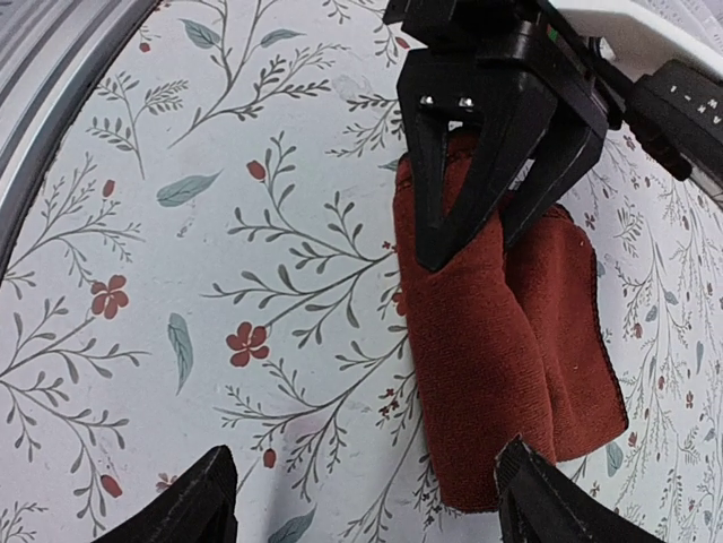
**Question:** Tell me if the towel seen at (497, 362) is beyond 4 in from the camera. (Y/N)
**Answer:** Y

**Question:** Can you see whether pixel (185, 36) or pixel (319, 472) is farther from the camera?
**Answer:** pixel (185, 36)

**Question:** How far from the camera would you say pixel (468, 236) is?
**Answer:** 5 in

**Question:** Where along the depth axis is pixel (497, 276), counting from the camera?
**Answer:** 5 in

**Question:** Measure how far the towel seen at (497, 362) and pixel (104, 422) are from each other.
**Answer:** 6 in

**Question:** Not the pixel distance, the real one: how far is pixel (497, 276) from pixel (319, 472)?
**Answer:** 4 in

